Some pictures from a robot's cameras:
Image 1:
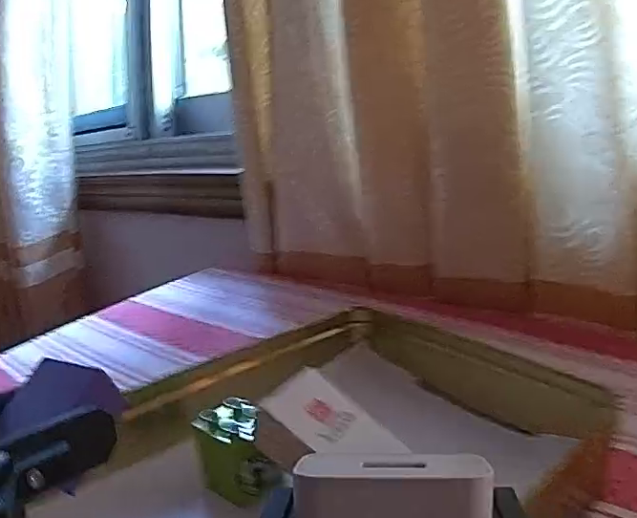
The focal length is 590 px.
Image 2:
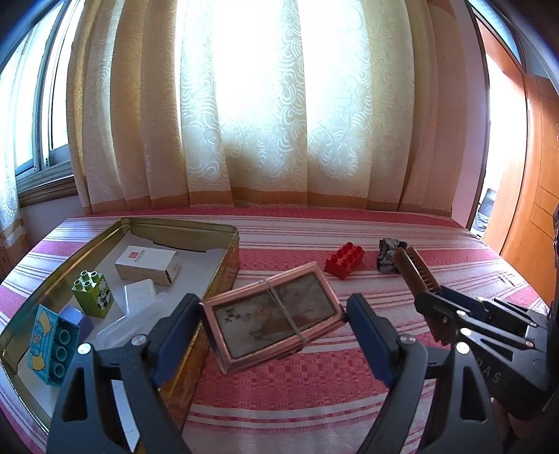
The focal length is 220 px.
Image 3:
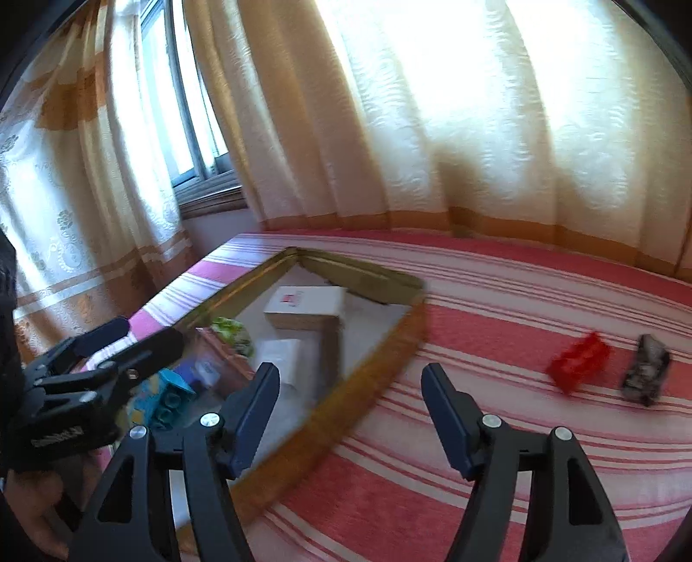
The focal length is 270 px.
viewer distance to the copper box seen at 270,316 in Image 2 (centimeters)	10.3
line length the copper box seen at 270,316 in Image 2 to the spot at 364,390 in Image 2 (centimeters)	11.9
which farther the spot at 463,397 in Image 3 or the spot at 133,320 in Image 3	spot at 133,320 in Image 3
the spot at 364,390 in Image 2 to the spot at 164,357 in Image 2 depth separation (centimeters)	6.6
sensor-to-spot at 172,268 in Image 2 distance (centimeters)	22.6
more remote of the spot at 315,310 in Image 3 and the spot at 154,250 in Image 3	spot at 154,250 in Image 3
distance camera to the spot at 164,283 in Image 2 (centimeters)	21.8
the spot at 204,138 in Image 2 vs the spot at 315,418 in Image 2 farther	spot at 204,138 in Image 2
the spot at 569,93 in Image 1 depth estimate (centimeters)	39.1
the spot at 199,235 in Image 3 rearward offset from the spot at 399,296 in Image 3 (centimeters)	55.7
